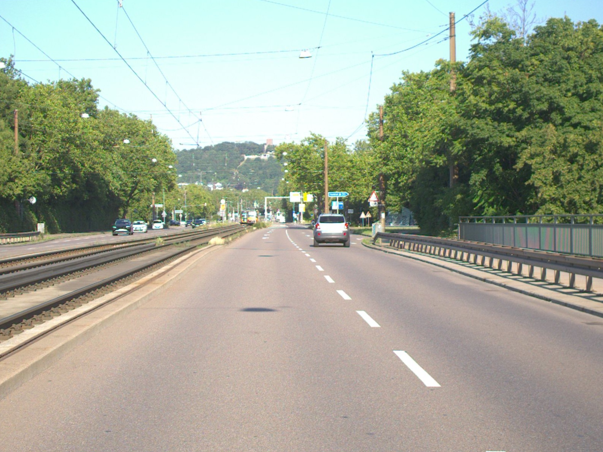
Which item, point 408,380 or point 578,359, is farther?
point 578,359

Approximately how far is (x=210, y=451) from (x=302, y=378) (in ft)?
11.6

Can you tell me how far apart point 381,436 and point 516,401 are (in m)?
2.05

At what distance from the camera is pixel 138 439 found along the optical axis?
346 inches

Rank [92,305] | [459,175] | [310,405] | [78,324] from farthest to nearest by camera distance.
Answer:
[459,175], [92,305], [78,324], [310,405]

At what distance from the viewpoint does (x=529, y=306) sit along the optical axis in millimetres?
21703

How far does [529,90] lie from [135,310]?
4164cm

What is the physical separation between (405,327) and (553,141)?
135ft

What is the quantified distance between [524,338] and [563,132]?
4195 cm

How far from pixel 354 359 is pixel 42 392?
146 inches

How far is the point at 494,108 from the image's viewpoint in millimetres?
60849

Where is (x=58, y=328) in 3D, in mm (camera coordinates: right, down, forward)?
(-2756, 1159, 14759)

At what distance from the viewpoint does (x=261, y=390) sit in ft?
36.3

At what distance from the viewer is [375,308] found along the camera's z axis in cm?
2044

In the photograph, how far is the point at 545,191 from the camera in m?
62.1

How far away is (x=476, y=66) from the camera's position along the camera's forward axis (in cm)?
6477

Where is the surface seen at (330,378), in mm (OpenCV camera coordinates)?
(268, 1387, 11955)

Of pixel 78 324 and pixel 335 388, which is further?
pixel 78 324

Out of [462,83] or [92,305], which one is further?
[462,83]

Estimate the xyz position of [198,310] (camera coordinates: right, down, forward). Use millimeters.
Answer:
(-1541, 1266, 19604)

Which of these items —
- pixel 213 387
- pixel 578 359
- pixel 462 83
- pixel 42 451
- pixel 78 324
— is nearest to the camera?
pixel 42 451

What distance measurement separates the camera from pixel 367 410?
10.1m

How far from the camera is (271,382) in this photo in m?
11.5
